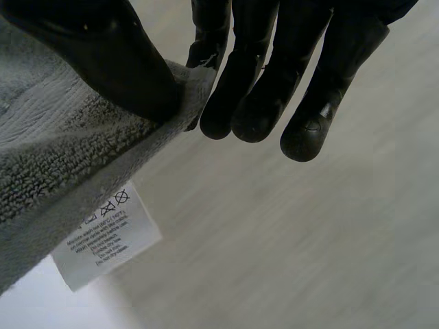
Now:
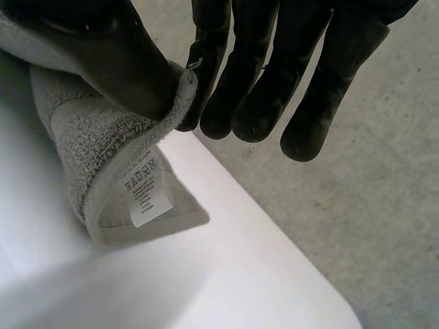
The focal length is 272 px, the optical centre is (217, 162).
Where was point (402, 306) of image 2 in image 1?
out of view
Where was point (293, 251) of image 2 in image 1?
out of view
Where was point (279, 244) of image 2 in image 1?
out of view
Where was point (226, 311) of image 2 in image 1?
out of view
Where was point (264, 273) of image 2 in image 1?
out of view
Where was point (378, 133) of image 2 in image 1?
[294, 289]
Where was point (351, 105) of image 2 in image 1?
[267, 251]
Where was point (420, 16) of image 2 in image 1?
[332, 171]
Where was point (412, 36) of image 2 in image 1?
[326, 189]
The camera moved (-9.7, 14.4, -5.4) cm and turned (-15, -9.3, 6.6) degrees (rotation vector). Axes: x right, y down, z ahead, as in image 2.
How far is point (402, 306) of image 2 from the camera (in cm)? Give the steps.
In image 1: out of view, so can't triangulate
Depth: about 57.4 cm
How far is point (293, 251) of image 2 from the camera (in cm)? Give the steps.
In image 1: out of view, so can't triangulate
Depth: about 61.3 cm
